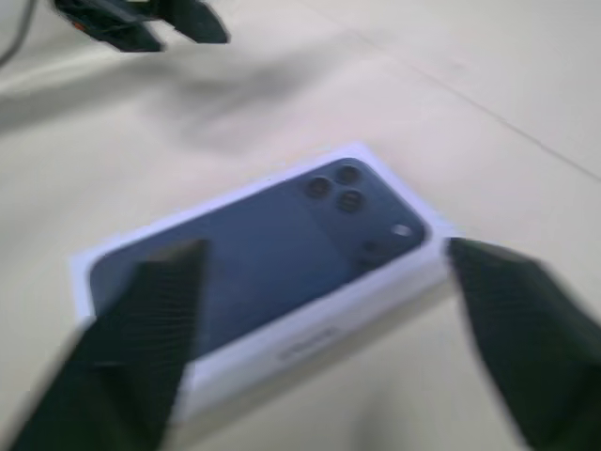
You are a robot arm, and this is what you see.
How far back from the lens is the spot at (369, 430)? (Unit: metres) About 0.14 metres.
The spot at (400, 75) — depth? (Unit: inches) About 13 inches.
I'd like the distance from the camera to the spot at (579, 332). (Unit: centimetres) About 6 centimetres.
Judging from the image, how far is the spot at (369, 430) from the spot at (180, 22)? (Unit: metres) About 0.29 metres.
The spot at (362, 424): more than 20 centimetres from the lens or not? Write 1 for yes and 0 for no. 0
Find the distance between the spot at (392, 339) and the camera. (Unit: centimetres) About 16 centimetres.
